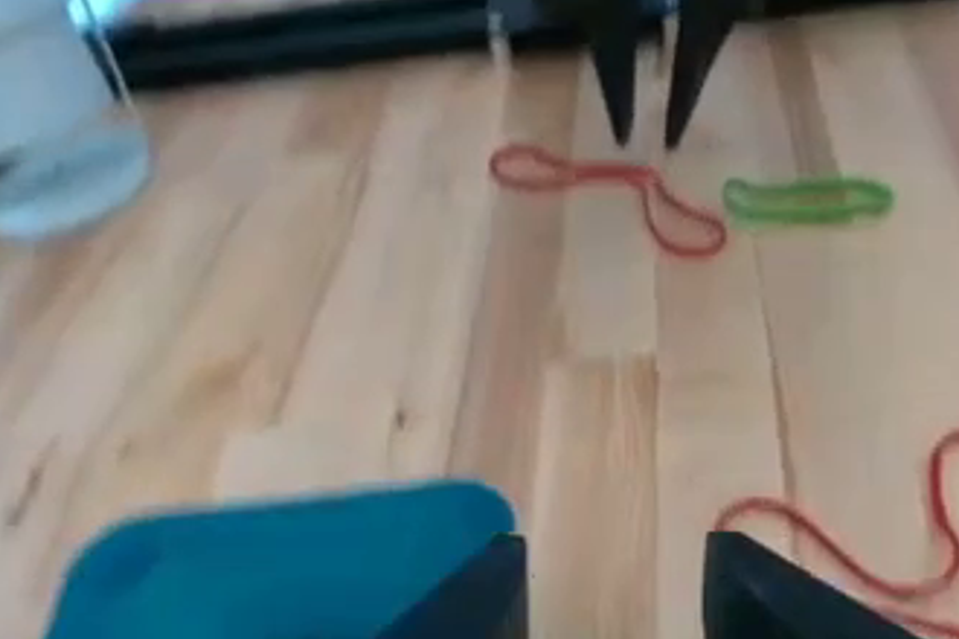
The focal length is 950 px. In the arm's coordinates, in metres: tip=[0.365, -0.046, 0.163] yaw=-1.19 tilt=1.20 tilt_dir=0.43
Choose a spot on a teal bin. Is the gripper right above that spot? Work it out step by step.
Teal bin: at (245, 605)
Where the gripper would land: below the image
Gap right in the image ≈ -0.121 m
Gap up in the image ≈ 0.111 m
Image right, in the arm's axes = (cos(yaw), sin(yaw)) = (cos(-1.19), sin(-1.19)) = (0.372, -0.928)
Image up, in the arm's axes = (-sin(yaw), cos(yaw)) = (0.928, 0.372)
Move = gap right × image right + gap up × image up = -0.121 × (0.372, -0.928) + 0.111 × (0.928, 0.372) = (0.058, 0.154) m
Goal = tip + move = (0.365, -0.046) + (0.058, 0.154) = (0.423, 0.108) m
Length of the move = √(0.058² + 0.154²) = 0.165 m
Lined up (within 0.02 m)? 0.165 ≥ 0.02, so no
